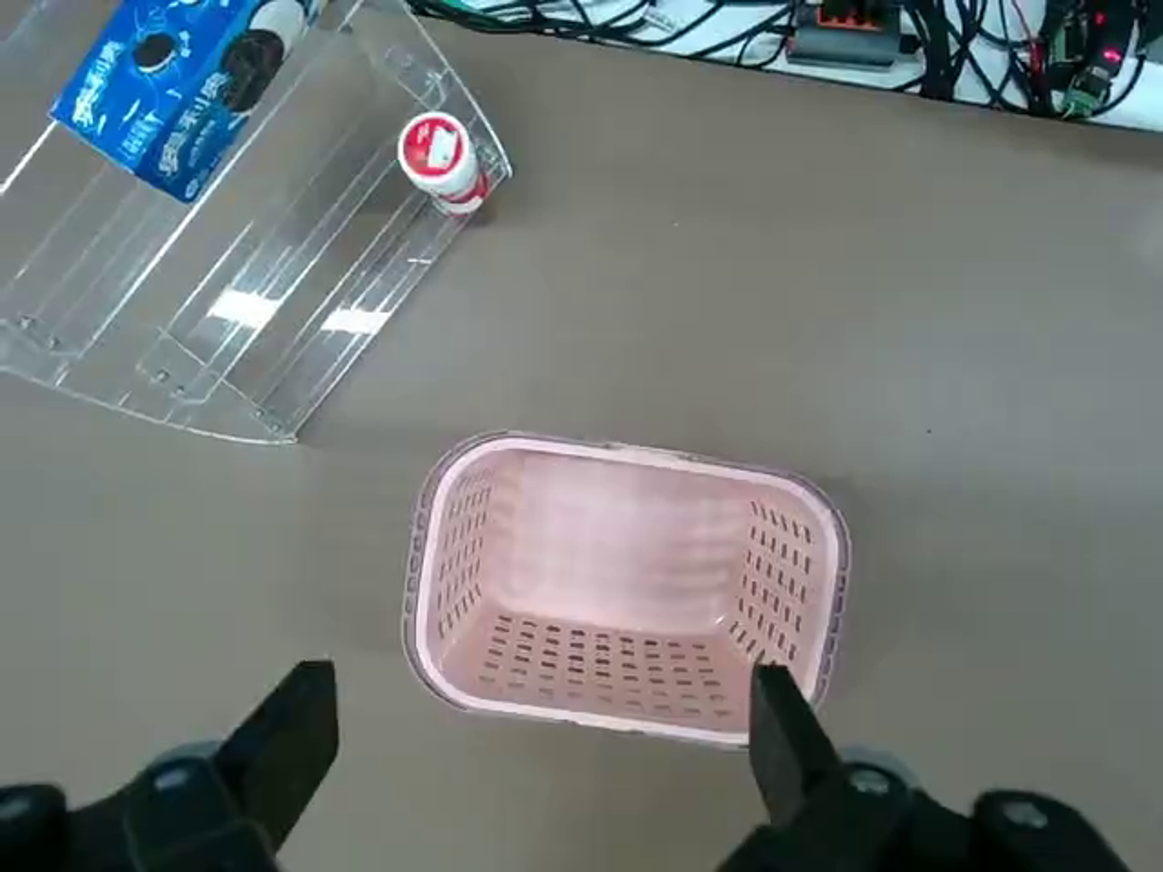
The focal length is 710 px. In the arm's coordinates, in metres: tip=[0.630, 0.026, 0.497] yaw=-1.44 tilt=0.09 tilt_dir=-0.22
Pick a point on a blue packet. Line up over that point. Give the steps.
Blue packet: at (173, 100)
Going straight down, the gripper lands at: (567, 479)
Error right in the picture ~ -0.211 m
Error up in the picture ~ 0.231 m
Picture right, in the arm's axes = (cos(yaw), sin(yaw)) = (cos(-1.44), sin(-1.44)) = (0.130, -0.991)
Picture up, in the arm's axes = (-sin(yaw), cos(yaw)) = (0.991, 0.130)
Move = error right * picture right + error up * picture up = -0.211 * (0.130, -0.991) + 0.231 * (0.991, 0.130) = (0.201, 0.239) m
Goal = tip + move = (0.630, 0.026) + (0.201, 0.239) = (0.831, 0.265) m
Distance to move = sqrt(0.201**2 + 0.239**2) = 0.312 m
Lined up already (within 0.02 m)? 0.312 >= 0.02, so no
